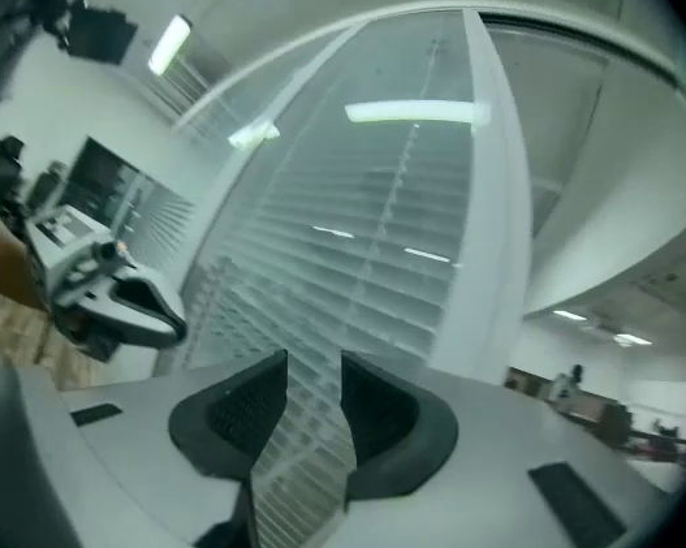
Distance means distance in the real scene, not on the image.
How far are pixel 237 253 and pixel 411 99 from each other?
1.274ft

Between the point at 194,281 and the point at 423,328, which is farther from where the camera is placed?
the point at 194,281

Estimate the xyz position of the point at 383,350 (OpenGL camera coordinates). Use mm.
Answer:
(38, -70, -176)

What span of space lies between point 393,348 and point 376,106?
1.203 ft

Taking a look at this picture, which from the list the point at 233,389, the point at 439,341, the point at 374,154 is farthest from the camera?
the point at 374,154

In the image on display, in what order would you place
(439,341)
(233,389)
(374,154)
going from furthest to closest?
(374,154), (439,341), (233,389)

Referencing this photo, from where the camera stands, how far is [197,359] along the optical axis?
267 mm

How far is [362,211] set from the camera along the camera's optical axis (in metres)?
0.229

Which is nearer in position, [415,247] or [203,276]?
[415,247]

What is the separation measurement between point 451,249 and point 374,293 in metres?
0.084

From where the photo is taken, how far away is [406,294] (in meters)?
0.182

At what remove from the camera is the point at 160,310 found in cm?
13.1

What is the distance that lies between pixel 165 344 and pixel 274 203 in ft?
0.825

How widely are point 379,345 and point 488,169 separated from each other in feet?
0.705

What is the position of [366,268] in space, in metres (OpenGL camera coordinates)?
(0.025, 0.005, -0.207)

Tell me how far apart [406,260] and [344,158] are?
0.185m

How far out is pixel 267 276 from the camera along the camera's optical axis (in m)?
0.261

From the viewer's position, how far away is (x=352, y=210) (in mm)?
235

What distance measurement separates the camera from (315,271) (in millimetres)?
232

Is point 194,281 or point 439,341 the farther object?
point 194,281

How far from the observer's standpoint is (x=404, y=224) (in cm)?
20.3

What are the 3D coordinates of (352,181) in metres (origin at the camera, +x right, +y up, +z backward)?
(0.014, 0.123, -0.247)

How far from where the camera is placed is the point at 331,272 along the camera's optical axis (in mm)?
223
